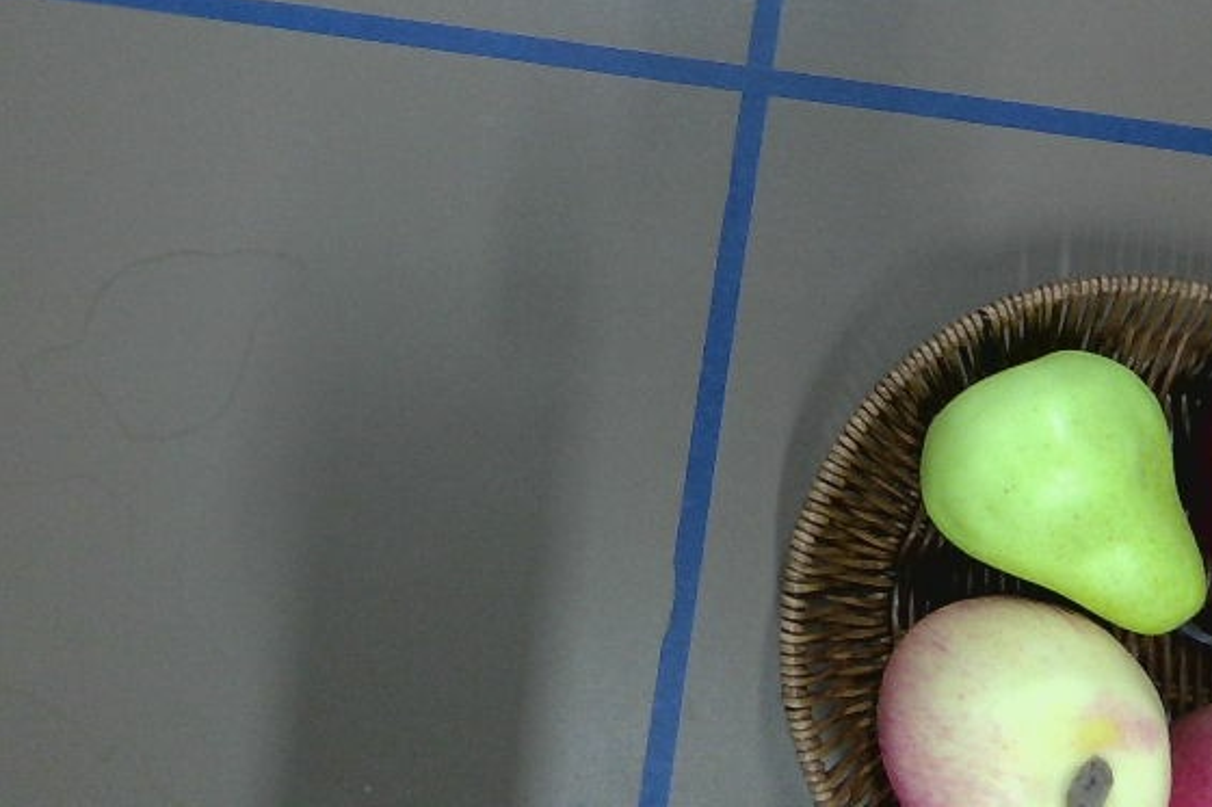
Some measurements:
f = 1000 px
> depth of the green pear at (1048, 461)
Measure in centimetres.
28.9
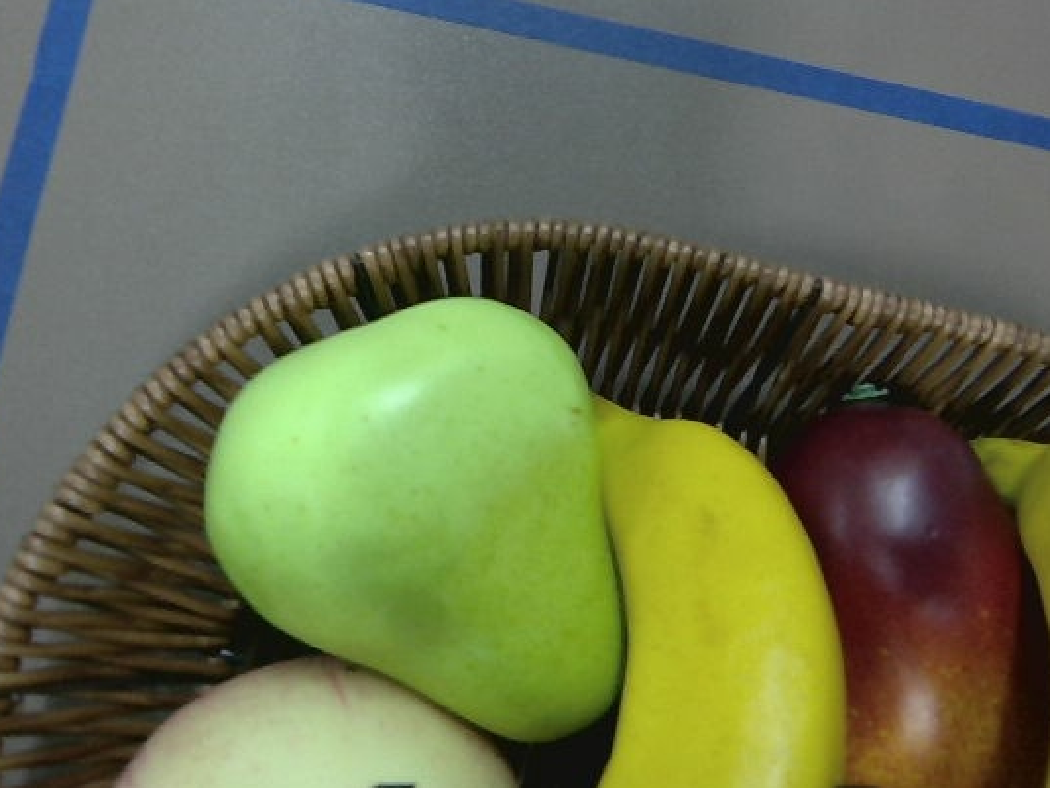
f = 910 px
> depth of the green pear at (404, 509)
Measure in centimetres.
15.5
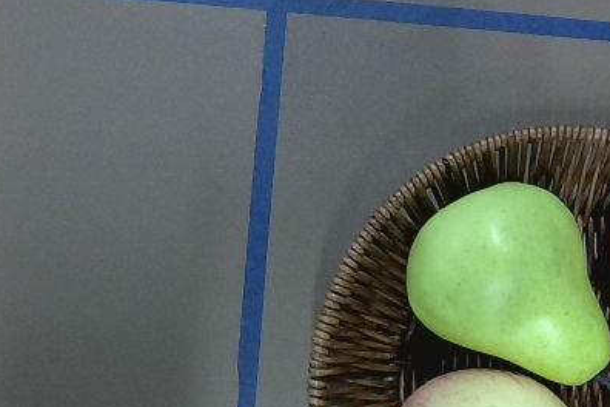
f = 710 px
> depth of the wicker basket at (375, 355)
Measure in centimetres.
32.1
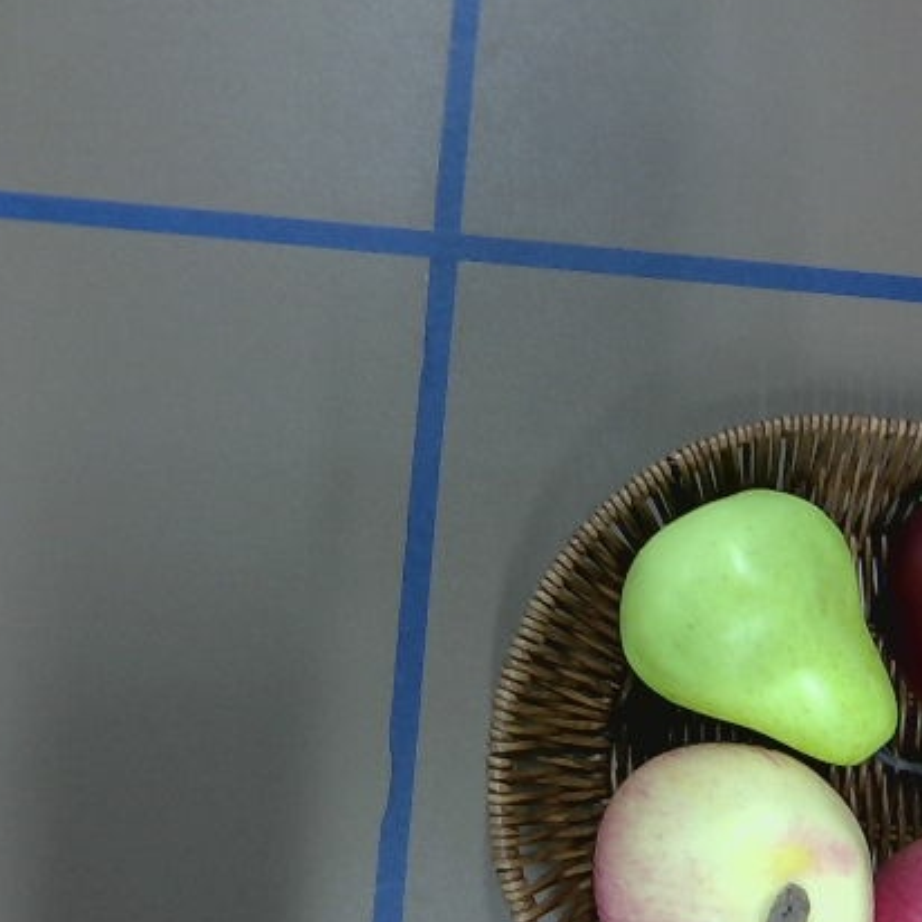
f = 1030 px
> depth of the green pear at (744, 614)
Measure in centimetres.
29.9
